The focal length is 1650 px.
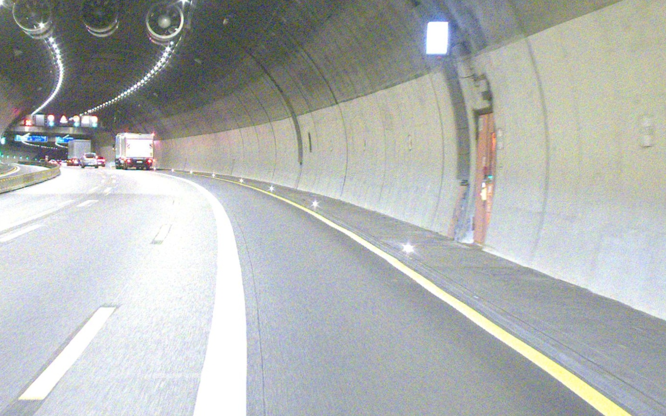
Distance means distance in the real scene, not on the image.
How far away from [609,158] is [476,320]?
369 cm

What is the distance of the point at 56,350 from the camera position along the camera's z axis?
1268cm

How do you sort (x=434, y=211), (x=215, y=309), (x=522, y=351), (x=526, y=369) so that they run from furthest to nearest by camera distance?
1. (x=434, y=211)
2. (x=215, y=309)
3. (x=522, y=351)
4. (x=526, y=369)

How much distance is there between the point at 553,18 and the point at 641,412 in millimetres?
10685

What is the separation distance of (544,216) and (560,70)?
257 centimetres

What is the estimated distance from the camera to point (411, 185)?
1508 inches

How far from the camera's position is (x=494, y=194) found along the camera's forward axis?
2654 cm

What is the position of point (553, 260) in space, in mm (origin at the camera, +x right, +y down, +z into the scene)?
(2781, 658, 20936)

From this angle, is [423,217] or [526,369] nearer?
[526,369]

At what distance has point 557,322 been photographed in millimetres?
15134

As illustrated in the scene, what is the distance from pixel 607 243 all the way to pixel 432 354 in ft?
18.7

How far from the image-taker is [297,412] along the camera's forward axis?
9.89 m

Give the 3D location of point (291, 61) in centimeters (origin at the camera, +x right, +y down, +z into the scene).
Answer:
(-153, -541, 6115)

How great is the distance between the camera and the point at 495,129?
2707cm

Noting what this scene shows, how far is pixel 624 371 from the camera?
1170 cm

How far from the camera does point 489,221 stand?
88.6 ft

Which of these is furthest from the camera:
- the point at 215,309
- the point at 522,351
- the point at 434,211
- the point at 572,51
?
the point at 434,211

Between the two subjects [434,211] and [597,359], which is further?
[434,211]

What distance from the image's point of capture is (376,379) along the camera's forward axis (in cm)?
1146

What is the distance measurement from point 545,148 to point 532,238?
1232 millimetres

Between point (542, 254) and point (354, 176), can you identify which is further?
point (354, 176)

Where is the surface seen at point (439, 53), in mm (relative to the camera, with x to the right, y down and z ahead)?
(1962, -2824, 30300)

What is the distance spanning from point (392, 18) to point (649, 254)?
1789cm
